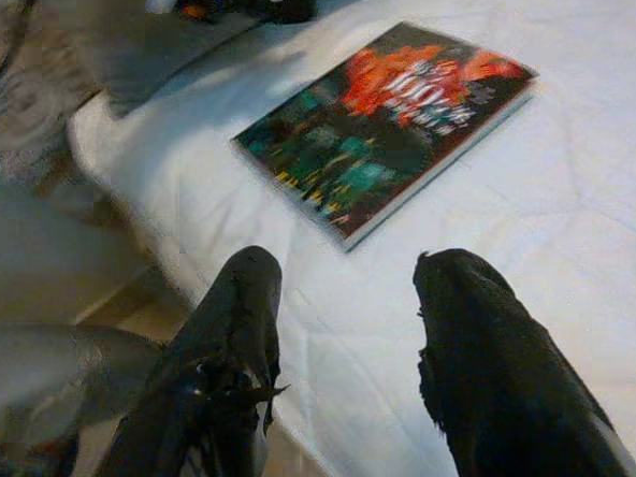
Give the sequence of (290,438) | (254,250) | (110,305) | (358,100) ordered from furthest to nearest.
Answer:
(110,305), (358,100), (290,438), (254,250)

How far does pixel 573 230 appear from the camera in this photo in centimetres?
25.6

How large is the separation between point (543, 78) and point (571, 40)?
0.054m

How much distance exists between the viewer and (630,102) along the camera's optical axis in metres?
0.301

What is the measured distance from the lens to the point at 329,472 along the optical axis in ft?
0.841

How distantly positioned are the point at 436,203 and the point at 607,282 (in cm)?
10.3

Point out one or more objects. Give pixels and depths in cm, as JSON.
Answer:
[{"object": "book", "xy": [387, 124], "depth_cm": 31.8}]

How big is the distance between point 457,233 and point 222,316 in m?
0.220

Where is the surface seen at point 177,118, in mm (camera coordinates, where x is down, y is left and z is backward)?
(-112, 132, -405)

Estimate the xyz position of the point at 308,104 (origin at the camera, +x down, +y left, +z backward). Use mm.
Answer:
(-108, 8, -350)

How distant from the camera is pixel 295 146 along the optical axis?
1.067 ft

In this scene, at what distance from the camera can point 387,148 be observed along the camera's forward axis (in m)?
0.306

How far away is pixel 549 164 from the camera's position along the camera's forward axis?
0.927 ft

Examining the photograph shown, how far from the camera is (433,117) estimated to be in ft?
1.027

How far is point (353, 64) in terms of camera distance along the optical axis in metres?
0.368

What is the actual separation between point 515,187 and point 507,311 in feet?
0.757

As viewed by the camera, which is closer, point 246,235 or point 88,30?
point 246,235
